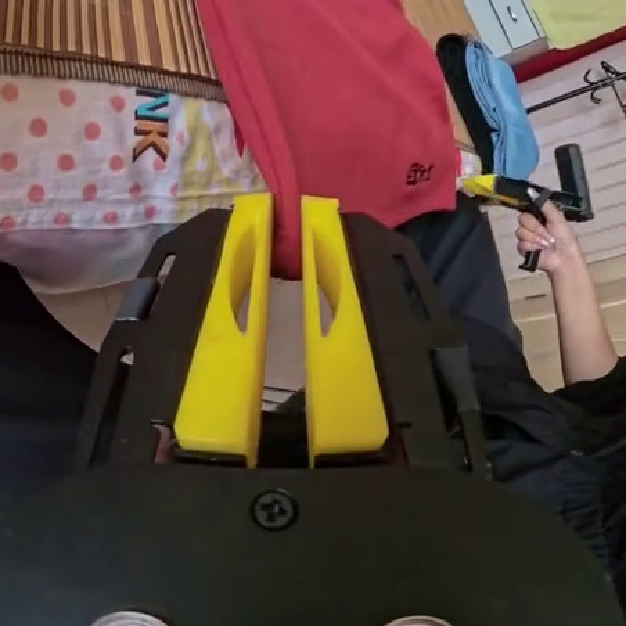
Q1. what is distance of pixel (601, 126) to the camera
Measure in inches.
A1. ~77.4 in.

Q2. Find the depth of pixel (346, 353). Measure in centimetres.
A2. ~8.2 cm.

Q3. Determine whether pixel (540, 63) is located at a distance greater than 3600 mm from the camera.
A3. No.

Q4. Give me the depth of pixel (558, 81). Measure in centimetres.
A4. ~197.5 cm.

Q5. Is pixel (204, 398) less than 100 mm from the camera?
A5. Yes.

